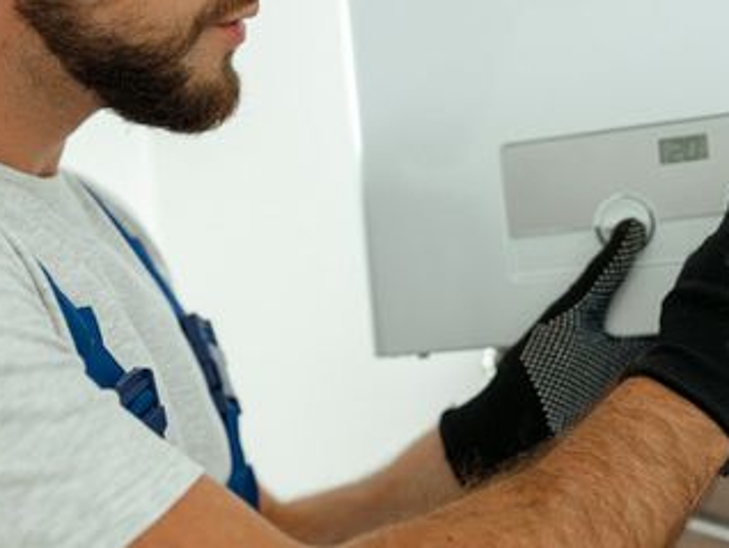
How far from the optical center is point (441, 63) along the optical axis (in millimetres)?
1076

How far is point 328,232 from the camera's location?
1.39m

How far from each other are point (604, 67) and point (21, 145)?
353 mm

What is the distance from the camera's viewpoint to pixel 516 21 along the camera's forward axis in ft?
3.46

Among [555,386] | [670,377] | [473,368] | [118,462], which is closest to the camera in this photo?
[118,462]

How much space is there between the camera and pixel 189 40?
919 millimetres

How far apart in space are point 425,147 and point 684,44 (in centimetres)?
18

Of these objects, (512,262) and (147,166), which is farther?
(147,166)

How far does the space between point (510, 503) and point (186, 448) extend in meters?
0.23

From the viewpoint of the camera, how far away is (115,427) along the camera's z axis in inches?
28.2

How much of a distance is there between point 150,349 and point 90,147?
54 centimetres

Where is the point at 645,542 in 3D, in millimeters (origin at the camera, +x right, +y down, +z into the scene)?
(138, 132, 825)

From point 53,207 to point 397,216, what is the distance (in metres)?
0.23

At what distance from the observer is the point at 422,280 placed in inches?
43.0

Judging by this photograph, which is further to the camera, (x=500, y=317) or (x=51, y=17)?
(x=500, y=317)

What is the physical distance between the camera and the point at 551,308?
3.36 feet

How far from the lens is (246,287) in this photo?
1413 millimetres

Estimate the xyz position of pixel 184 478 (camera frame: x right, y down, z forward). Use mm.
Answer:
(-77, 88, 720)

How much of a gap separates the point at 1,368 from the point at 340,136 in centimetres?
71

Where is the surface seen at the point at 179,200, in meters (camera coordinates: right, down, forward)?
(-0.16, -0.06, 1.42)

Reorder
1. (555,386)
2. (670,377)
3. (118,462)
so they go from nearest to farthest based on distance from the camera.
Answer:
1. (118,462)
2. (670,377)
3. (555,386)

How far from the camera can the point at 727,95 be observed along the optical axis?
1.01 meters
